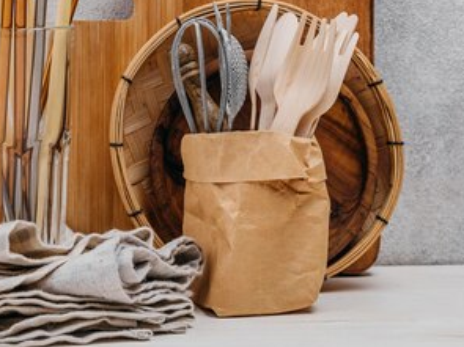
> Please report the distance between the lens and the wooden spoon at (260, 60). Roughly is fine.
Approximately 1056 millimeters.
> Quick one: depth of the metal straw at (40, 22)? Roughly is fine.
Approximately 1053 millimeters.
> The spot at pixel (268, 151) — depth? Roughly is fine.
Approximately 1015 millimeters.
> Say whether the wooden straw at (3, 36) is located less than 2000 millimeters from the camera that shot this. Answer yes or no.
Yes.
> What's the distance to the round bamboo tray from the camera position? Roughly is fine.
Approximately 1144 millimeters.
